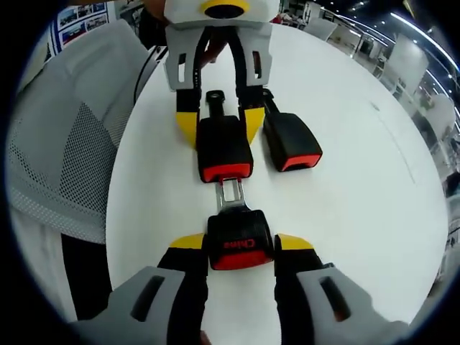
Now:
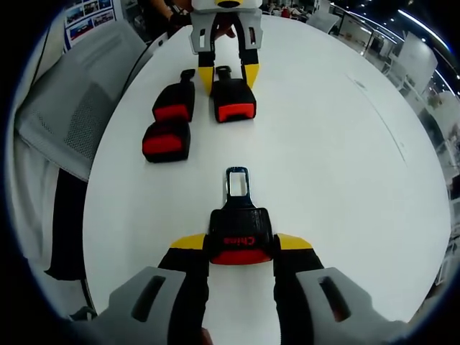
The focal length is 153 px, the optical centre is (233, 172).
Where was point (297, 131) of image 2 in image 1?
[343, 176]
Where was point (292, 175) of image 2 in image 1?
[344, 224]
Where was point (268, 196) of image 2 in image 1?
[330, 248]
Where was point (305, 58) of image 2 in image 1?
[326, 80]
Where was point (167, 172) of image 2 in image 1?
hidden
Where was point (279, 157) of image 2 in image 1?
[335, 208]
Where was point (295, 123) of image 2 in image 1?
[340, 166]
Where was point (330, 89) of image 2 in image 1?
[355, 118]
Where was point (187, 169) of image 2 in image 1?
hidden
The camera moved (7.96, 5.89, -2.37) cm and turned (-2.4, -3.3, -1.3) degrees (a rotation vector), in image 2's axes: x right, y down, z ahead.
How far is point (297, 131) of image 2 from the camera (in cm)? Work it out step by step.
Match in image 1: (343, 176)
Lens distortion: too large to triangulate
Depth ≈ 19.3 cm
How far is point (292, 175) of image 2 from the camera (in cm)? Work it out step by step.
Match in image 1: (344, 224)
Lens distortion: too large to triangulate
Depth ≈ 16.4 cm
